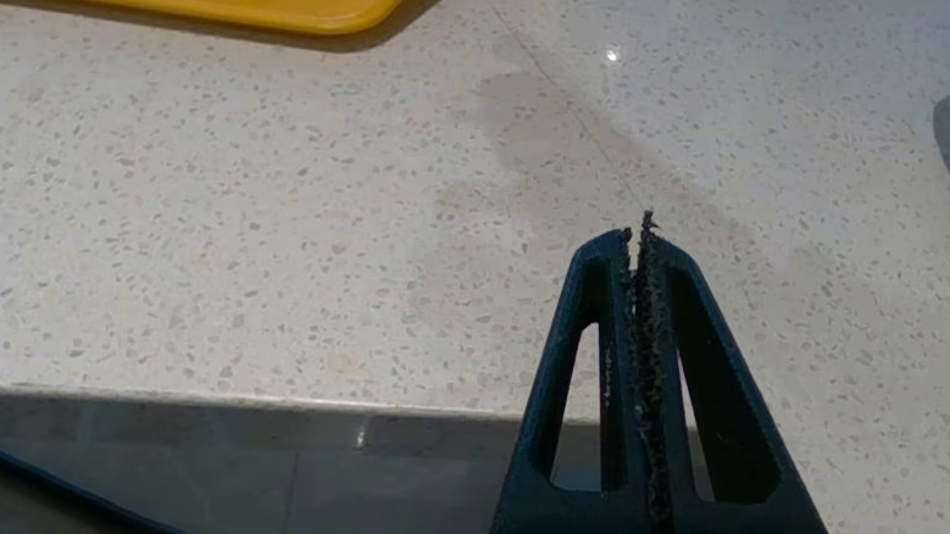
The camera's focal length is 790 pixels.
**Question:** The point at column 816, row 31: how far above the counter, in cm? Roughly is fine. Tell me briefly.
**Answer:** Its height is 0 centimeters.

